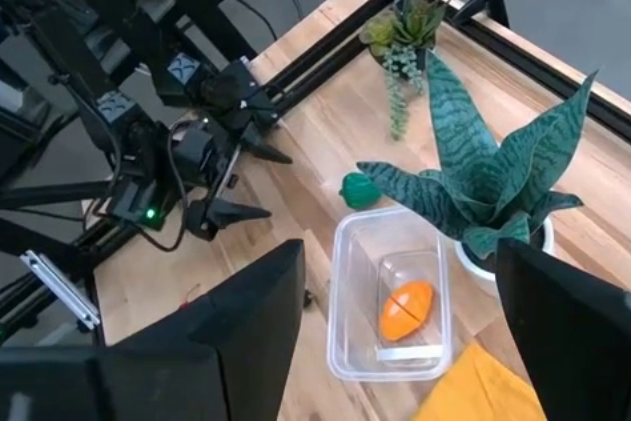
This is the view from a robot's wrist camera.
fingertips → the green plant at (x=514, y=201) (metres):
0.271
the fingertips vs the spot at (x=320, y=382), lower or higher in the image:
higher
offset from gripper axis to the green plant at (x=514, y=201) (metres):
0.112 to the right / 0.085 down
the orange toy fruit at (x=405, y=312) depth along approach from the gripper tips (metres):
0.293
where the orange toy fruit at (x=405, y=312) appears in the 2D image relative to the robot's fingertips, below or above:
below
